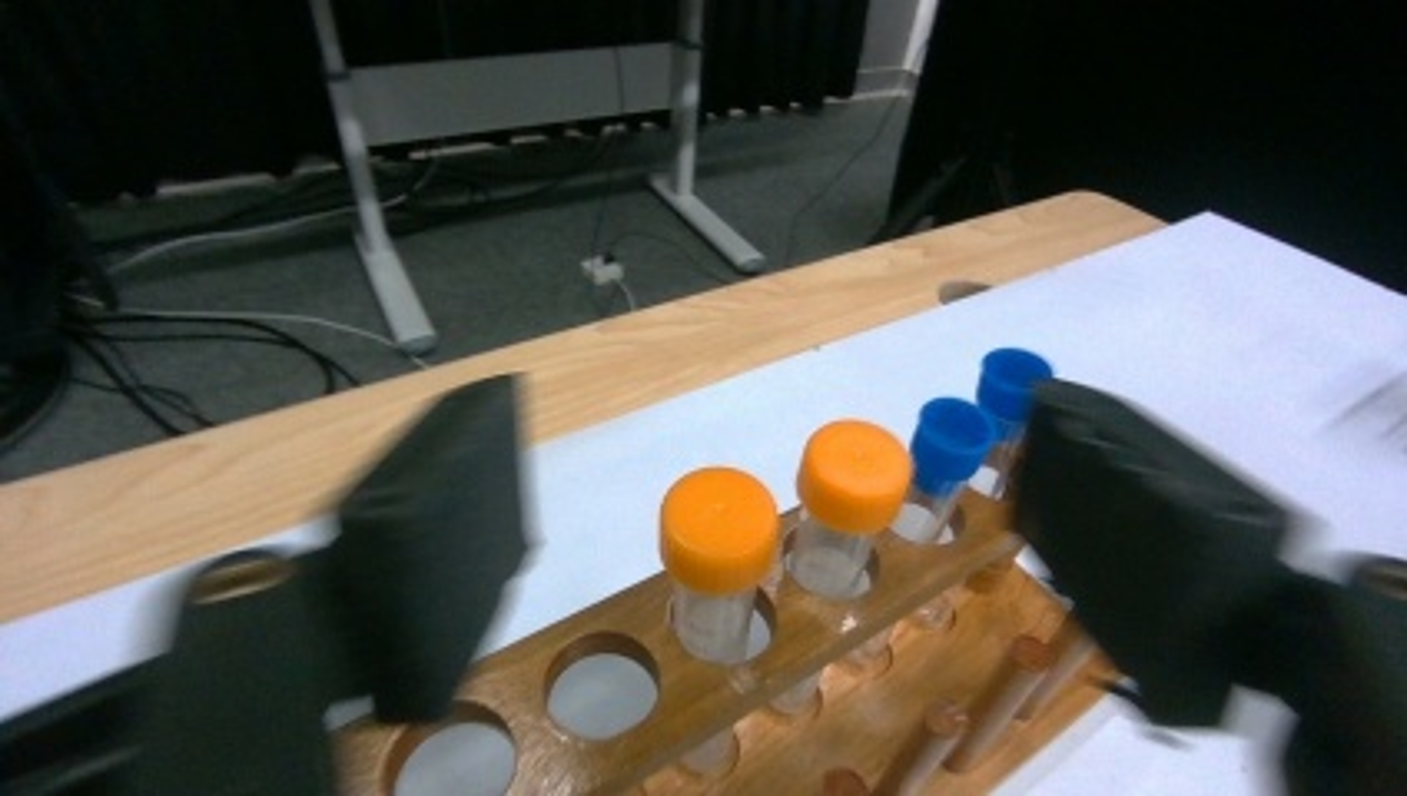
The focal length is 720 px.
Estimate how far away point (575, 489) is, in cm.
29.4
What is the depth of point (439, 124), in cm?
150.5
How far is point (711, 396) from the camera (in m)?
0.346
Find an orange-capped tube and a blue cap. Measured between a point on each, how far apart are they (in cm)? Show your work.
Orange-capped tube: pixel (857, 469), depth: about 13.7 cm
Blue cap: pixel (954, 436), depth: about 15.3 cm
Gap across the image: about 2.5 cm
Depth gap = 15.3 - 13.7 = 1.6 cm
Distance = sqrt(gap across the image^2 + depth gap^2) = sqrt(2.5^2 + 1.6^2) = 3.0 cm
